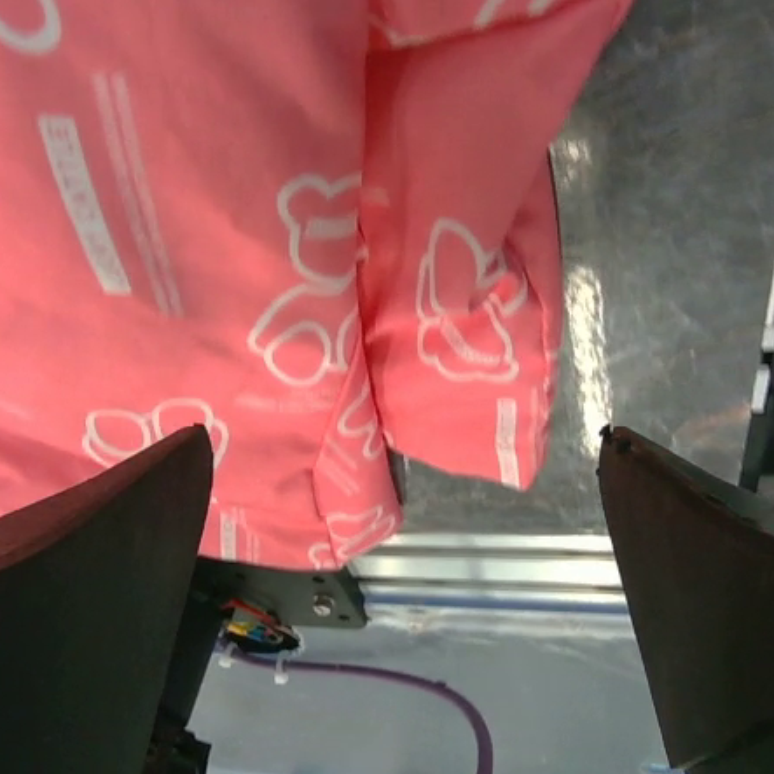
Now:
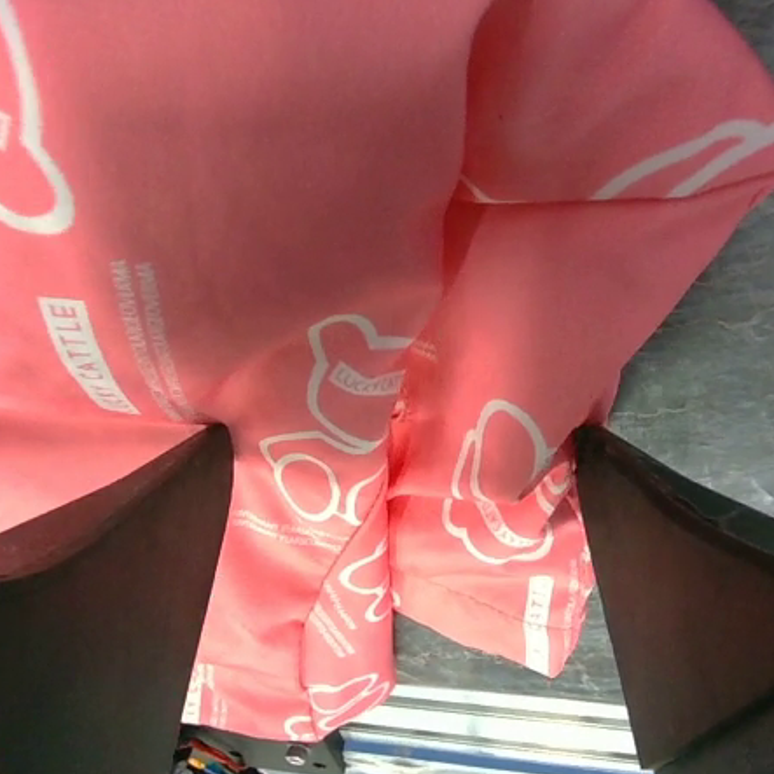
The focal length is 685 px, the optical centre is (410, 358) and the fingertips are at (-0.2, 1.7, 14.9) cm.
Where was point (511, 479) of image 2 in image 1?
[460, 288]
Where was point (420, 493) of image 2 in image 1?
[391, 328]
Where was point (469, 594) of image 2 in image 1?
[448, 427]
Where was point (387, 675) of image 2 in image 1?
[390, 507]
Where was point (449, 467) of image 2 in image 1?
[412, 295]
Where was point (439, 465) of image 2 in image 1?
[403, 296]
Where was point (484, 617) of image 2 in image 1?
[463, 444]
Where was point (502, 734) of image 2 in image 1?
[499, 575]
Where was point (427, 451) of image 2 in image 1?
[392, 288]
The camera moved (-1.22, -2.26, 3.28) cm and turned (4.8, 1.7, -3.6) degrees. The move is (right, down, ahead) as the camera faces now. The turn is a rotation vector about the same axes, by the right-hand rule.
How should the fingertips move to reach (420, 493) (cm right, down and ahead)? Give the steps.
In image 1: (391, 328)
Lens distortion: small
Without the rotation = (391, 328) rotated by (-4.8, -1.7, 3.6) degrees = (371, 384)
Disparity in y = 384 - 493 = -109 px
Pixels from centre = 384 - 358 = 26 px
Depth = (focal length · move down - pixels from centre · move ahead) / disparity = (685 · (-2.26) - 26 · 3.28) / (-109) = (-1548.1 - 85.28) / (-109) = -1633.38 / (-109) = 15.0 cm
Right of the camera = (x - centre x) · depth / focal length = (420 - 410) · 15.0 / 685 = 0.2 cm
Down from the camera = (y - centre y) · depth / focal length = (493 - 358) · 15.0 / 685 = 3.0 cm
From the fingertips = (right, down, depth) - fingertips = (0.2, 3.0, 15.0) - (-0.2, 1.7, 14.9) = (0.4, 1.3, 0.1) cm
Between the fingers? yes
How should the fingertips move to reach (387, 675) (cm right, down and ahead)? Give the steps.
In image 1: (390, 507)
Lens distortion: small
Without the rotation = (390, 507) rotated by (-4.8, -1.7, 3.6) degrees = (358, 566)
Disparity in y = 566 - 675 = -109 px
Pixels from centre = 566 - 358 = 208 px
Depth = (focal length · move down - pixels from centre · move ahead) / disparity = (685 · (-2.26) - 208 · 3.28) / (-109) = (-1548.1 - 682.24) / (-109) = -2230.34 / (-109) = 20.5 cm
Right of the camera = (x - centre x) · depth / focal length = (387 - 410) · 20.5 / 685 = -0.7 cm
Down from the camera = (y - centre y) · depth / focal length = (675 - 358) · 20.5 / 685 = 9.5 cm
From the fingertips = (right, down, depth) - fingertips = (-0.7, 9.5, 20.5) - (-0.2, 1.7, 14.9) = (-0.5, 7.8, 5.6) cm
Between the fingers? no
